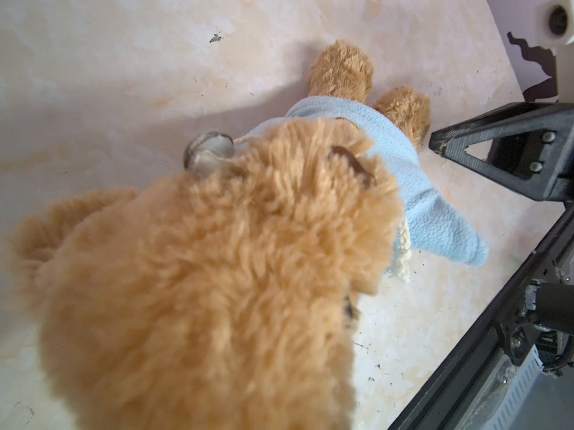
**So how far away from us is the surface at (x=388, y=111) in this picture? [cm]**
Depth: 22.5 cm.

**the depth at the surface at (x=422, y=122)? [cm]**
23.4 cm or so.

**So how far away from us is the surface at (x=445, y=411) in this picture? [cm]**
About 30.0 cm.

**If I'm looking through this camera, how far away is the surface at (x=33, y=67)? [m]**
0.164 m.

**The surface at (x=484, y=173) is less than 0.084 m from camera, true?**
No.

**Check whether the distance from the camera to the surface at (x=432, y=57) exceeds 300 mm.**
Yes.

